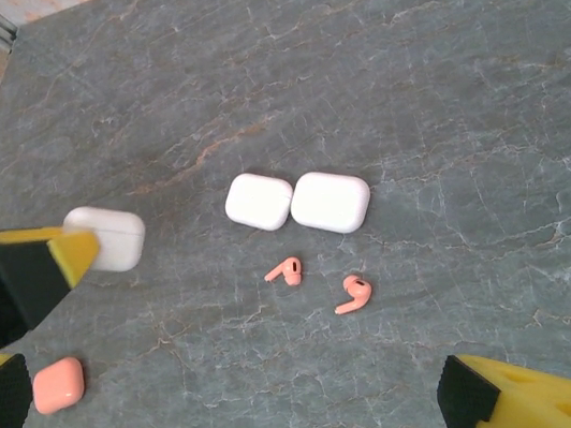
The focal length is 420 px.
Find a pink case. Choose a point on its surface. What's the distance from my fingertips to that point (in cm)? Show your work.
Where the fingertips would meet: at (233, 374), depth ≈ 9.3 cm
Pink case: at (59, 382), depth ≈ 40.7 cm
Forward = object depth − fingertip depth = 40.7 − 9.3 = 31.4 cm
Right of the fingertips ≈ -16.9 cm
Down from the fingertips ≈ 12.7 cm
Straight-line distance = √(forward² + right² + down²) = √(31.4² + (-16.9)² + 12.7²) = 37.9 cm
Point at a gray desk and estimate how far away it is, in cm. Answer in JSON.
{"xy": [422, 92], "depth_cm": 33.2}
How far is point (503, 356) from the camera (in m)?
0.255
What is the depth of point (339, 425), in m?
0.289
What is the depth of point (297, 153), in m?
0.371
